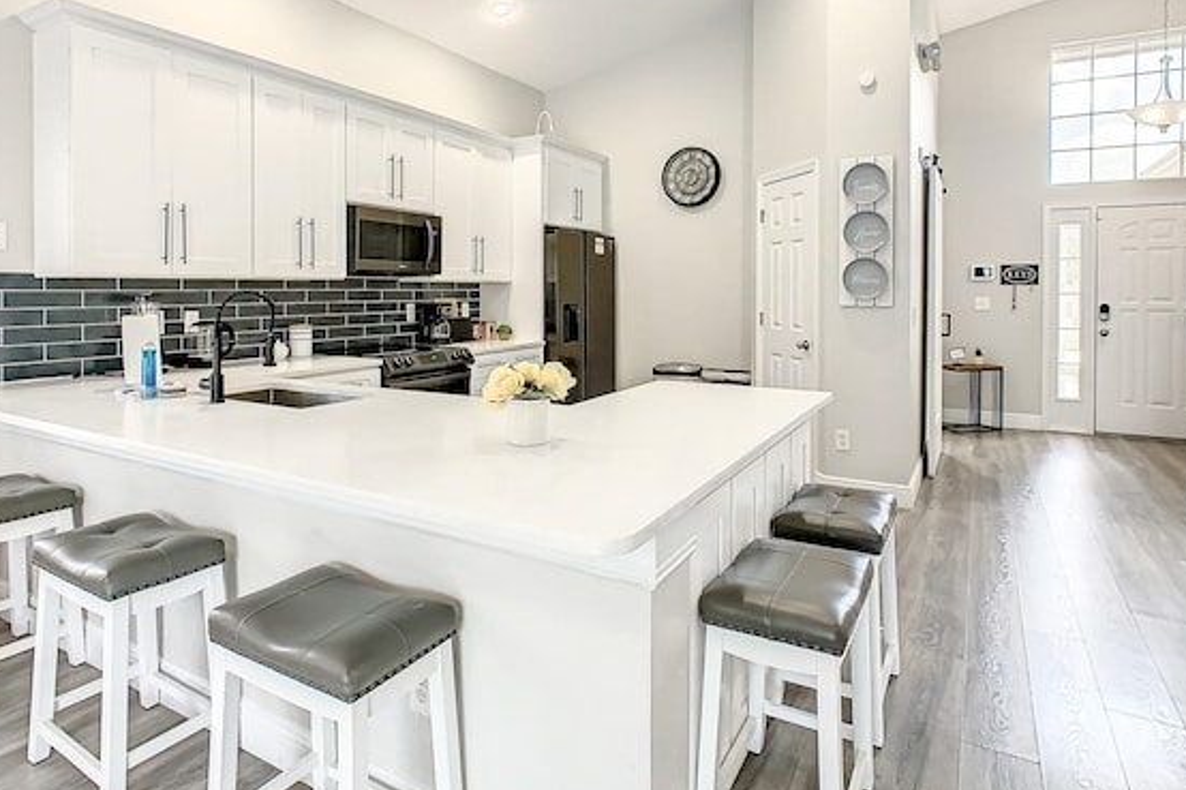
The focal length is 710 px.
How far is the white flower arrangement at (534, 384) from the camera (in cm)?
164.9
